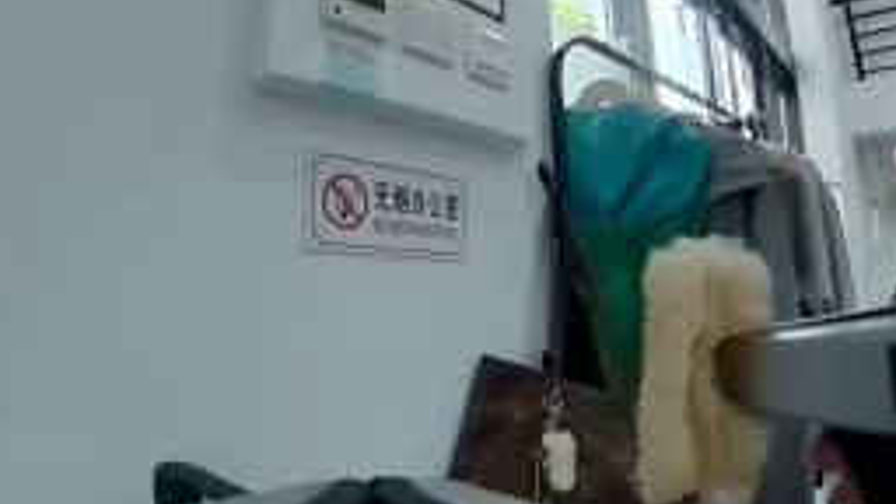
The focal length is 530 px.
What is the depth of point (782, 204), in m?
0.72
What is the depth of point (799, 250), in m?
0.86
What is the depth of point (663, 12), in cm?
197.2
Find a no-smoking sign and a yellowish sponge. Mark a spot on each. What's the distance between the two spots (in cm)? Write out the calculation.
No-smoking sign: pixel (369, 211), depth ≈ 64.1 cm
Yellowish sponge: pixel (698, 439), depth ≈ 16.4 cm
Difference in the image plane ≈ 15.6 cm
Depth difference = 64.1 - 16.4 = 47.7 cm
Total distance = √(difference in the image plane² + depth difference²) = √(15.6² + 47.7²) = 50.2 cm
